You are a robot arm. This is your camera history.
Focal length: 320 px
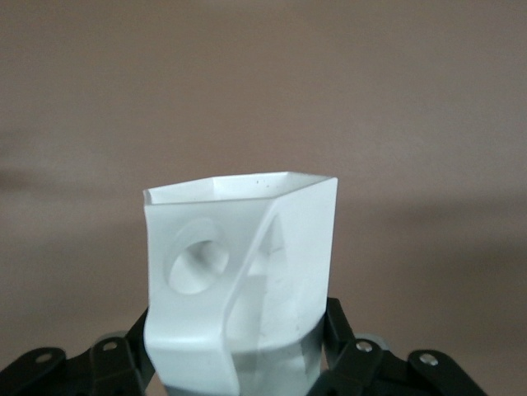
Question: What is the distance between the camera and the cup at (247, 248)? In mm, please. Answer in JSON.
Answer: {"result_mm": 110}

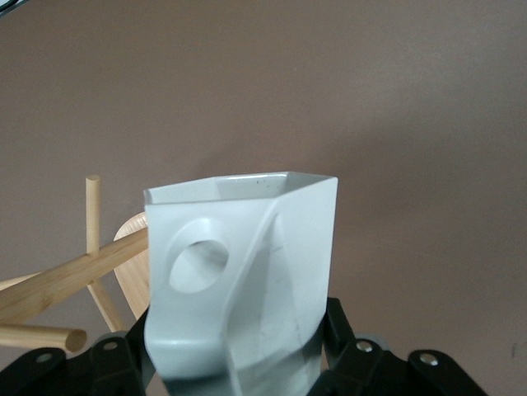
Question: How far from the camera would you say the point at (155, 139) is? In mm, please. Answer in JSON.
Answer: {"result_mm": 407}

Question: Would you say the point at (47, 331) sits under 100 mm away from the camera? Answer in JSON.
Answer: {"result": false}

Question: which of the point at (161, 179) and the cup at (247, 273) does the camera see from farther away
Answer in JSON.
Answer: {"result": "point at (161, 179)"}

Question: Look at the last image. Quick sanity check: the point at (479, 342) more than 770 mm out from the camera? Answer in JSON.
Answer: {"result": false}

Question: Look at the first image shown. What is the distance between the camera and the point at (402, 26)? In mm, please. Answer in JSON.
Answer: {"result_mm": 493}

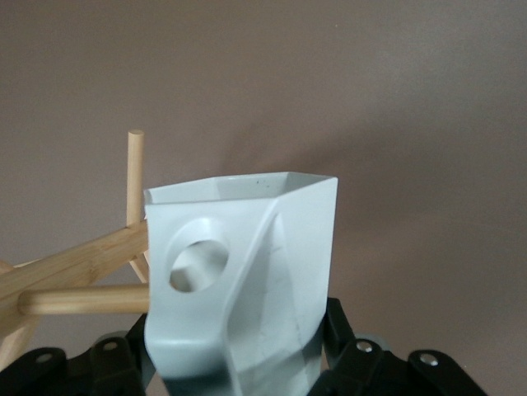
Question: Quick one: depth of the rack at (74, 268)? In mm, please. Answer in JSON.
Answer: {"result_mm": 166}

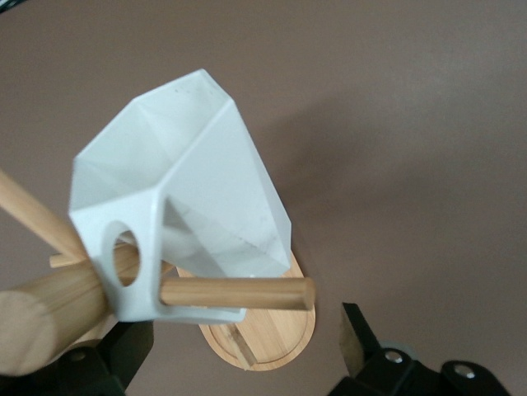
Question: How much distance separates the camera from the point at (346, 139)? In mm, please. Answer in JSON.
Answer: {"result_mm": 367}

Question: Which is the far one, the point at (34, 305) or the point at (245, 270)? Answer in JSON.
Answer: {"result": "point at (245, 270)"}

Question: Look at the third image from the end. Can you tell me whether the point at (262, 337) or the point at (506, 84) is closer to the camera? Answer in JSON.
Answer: {"result": "point at (262, 337)"}

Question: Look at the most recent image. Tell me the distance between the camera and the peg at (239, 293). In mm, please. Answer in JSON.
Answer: {"result_mm": 103}

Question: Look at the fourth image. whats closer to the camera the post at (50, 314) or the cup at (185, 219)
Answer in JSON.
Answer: {"result": "post"}

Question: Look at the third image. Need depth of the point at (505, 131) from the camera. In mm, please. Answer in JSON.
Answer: {"result_mm": 359}

